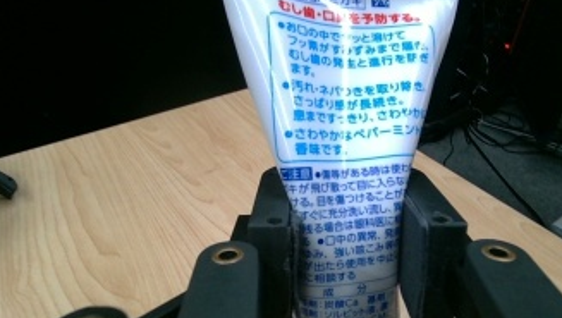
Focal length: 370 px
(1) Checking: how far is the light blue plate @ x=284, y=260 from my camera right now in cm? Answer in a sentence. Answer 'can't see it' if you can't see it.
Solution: can't see it
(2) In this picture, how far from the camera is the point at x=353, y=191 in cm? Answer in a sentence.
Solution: The depth is 8.1 cm.
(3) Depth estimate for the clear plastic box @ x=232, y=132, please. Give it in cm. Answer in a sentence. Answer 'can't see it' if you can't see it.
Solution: can't see it
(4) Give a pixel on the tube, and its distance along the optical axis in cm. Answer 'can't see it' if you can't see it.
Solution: x=341, y=105, 7.9 cm
